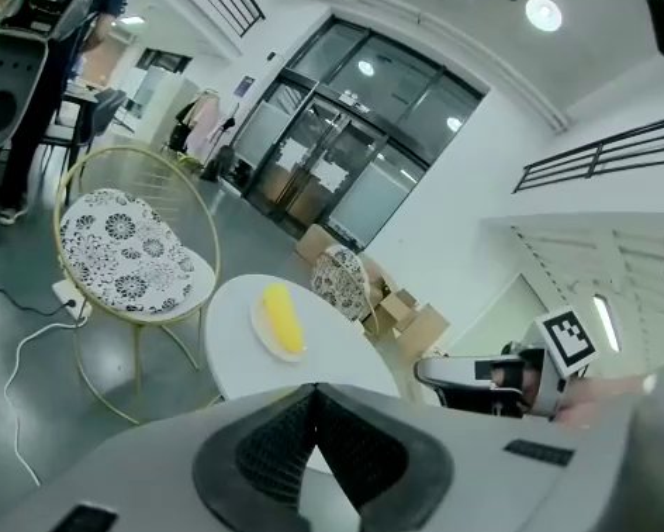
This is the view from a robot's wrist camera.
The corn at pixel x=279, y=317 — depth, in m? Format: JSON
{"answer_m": 0.384}
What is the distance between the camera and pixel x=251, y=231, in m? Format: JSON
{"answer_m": 2.960}
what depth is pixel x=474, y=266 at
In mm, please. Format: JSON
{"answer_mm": 3398}
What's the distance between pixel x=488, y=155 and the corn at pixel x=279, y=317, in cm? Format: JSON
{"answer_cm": 444.6}
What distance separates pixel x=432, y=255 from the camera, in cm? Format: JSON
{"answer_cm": 347.1}
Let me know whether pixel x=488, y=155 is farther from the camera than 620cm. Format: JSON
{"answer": false}
